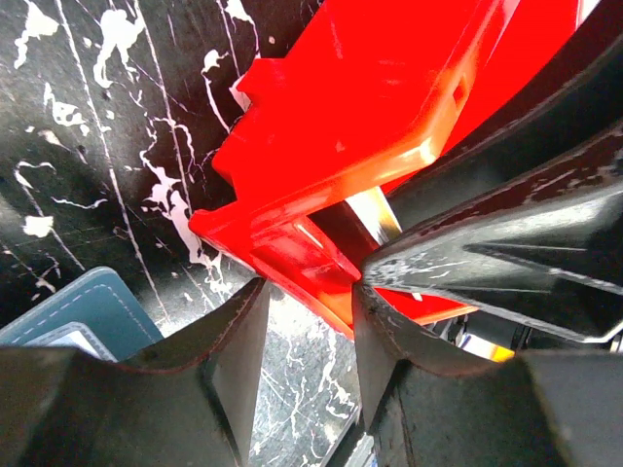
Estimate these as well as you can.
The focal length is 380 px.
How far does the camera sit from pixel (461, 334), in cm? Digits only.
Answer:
44.0
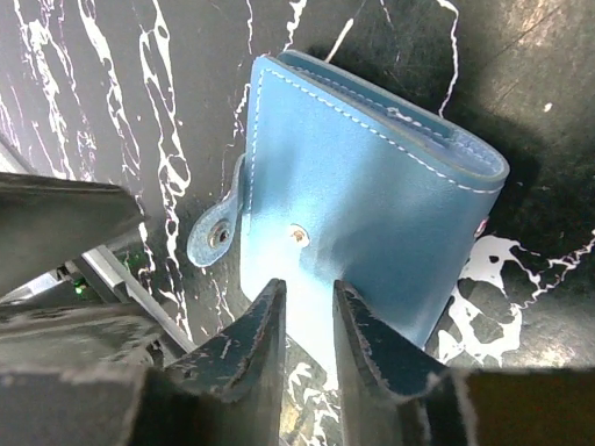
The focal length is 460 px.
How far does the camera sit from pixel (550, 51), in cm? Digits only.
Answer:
9.1
